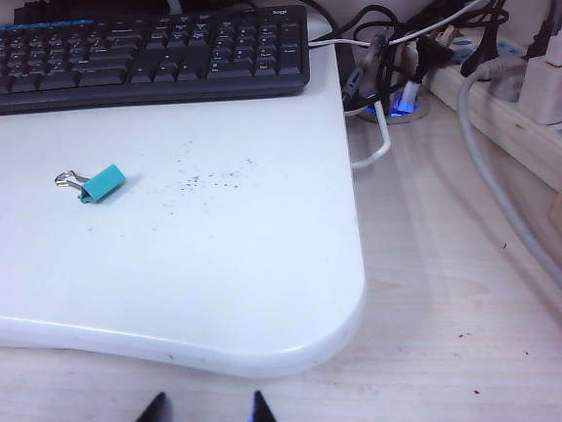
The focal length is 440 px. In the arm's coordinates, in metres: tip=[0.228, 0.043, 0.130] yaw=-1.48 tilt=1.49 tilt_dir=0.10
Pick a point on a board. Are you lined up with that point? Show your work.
Board: pixel (259, 285)
Going straight down, the gripper lands: below the picture
Offset right in the picture ≈ 0.004 m
Offset up in the picture ≈ 0.097 m
Picture right, in the arm's axes = (cos(yaw), sin(yaw)) = (cos(-1.48), sin(-1.48)) = (0.091, -0.996)
Picture up, in the arm's axes = (-sin(yaw), cos(yaw)) = (0.996, 0.091)
Move = offset right × picture right + offset up × picture up = 0.004 × (0.091, -0.996) + 0.097 × (0.996, 0.091) = (0.097, 0.005) m
Target = tip + move = (0.228, 0.043) + (0.097, 0.005) = (0.325, 0.048) m
Distance to move = √(0.097² + 0.005²) = 0.097 m
Lined up (within 0.02 m)? 0.097 ≥ 0.02, so no
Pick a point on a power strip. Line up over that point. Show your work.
Power strip: pixel (495, 109)
Going straight down, the gripper lands: below the picture
Offset right in the picture ≈ 0.196 m
Offset up in the picture ≈ 0.306 m
Picture right, in the arm's axes = (cos(yaw), sin(yaw)) = (cos(-1.48), sin(-1.48)) = (0.091, -0.996)
Picture up, in the arm's axes = (-sin(yaw), cos(yaw)) = (0.996, 0.091)
Move = offset right × picture right + offset up × picture up = 0.196 × (0.091, -0.996) + 0.306 × (0.996, 0.091) = (0.323, -0.167) m
Target = tip + move = (0.228, 0.043) + (0.323, -0.167) = (0.551, -0.124) m
Distance to move = √(0.323² + (-0.167)²) = 0.364 m
Lined up to begin with (within 0.02 m)? 0.364 ≥ 0.02, so no
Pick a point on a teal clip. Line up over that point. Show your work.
Teal clip: pixel (101, 183)
Going straight down, the gripper lands: below the picture
Offset right in the picture ≈ -0.091 m
Offset up in the picture ≈ 0.172 m
Picture right, in the arm's axes = (cos(yaw), sin(yaw)) = (cos(-1.48), sin(-1.48)) = (0.091, -0.996)
Picture up, in the arm's axes = (-sin(yaw), cos(yaw)) = (0.996, 0.091)
Move = offset right × picture right + offset up × picture up = -0.091 × (0.091, -0.996) + 0.172 × (0.996, 0.091) = (0.163, 0.106) m
Target = tip + move = (0.228, 0.043) + (0.163, 0.106) = (0.391, 0.149) m
Distance to move = √(0.163² + 0.106²) = 0.194 m
Lined up to begin with (within 0.02 m)? 0.194 ≥ 0.02, so no
